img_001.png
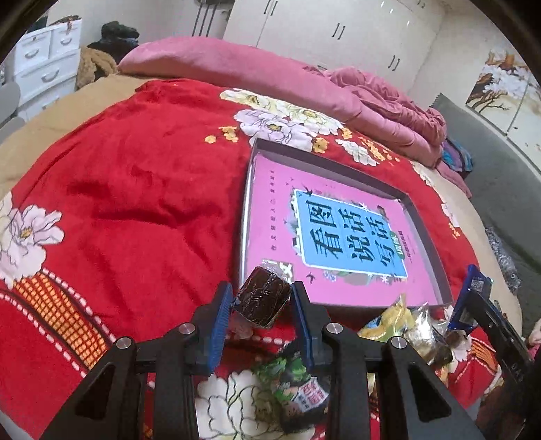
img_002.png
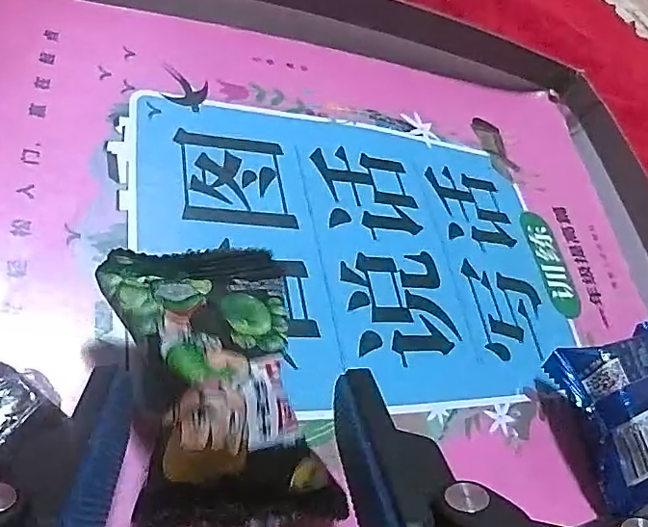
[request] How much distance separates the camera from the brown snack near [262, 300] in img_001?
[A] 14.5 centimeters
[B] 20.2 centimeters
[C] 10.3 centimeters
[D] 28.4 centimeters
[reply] C
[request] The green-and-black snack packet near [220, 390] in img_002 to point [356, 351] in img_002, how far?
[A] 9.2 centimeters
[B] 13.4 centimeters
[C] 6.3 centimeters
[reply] C
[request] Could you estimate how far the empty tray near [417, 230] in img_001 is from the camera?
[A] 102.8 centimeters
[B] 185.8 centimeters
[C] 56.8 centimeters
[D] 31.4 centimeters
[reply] D
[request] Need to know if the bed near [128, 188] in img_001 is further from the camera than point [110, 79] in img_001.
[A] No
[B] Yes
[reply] A
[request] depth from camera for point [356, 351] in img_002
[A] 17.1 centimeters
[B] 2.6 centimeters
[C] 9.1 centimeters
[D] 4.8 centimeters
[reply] A
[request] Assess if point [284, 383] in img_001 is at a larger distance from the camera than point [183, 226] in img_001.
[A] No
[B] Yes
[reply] A
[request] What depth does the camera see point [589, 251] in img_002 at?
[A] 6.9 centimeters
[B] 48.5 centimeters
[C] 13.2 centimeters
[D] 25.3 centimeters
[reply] D
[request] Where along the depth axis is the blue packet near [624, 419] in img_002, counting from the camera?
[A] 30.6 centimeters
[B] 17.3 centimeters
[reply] B
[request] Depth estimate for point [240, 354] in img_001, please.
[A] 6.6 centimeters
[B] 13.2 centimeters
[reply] B
